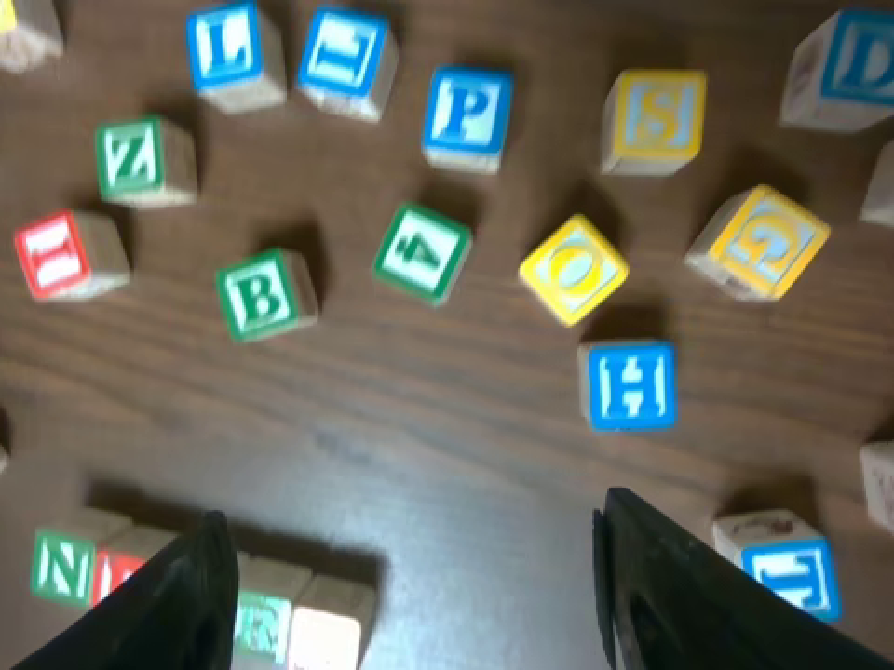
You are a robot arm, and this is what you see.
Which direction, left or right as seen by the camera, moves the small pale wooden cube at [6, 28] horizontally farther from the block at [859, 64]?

left

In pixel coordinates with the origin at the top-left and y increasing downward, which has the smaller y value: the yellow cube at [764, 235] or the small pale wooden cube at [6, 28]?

the small pale wooden cube

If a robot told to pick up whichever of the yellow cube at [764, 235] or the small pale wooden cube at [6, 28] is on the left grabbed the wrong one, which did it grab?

the yellow cube

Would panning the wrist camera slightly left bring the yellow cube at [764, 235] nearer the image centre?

no

